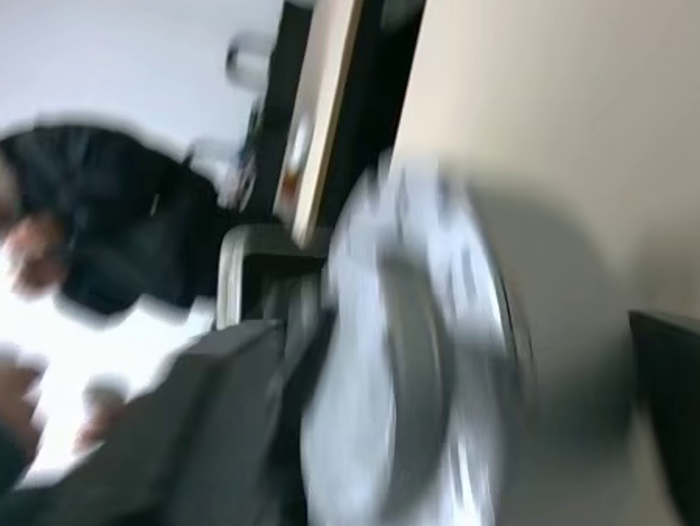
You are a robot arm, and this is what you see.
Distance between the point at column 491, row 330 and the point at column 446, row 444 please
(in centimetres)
2.7
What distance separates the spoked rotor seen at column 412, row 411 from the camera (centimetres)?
12.0
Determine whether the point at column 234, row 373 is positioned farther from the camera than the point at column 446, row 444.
Nope
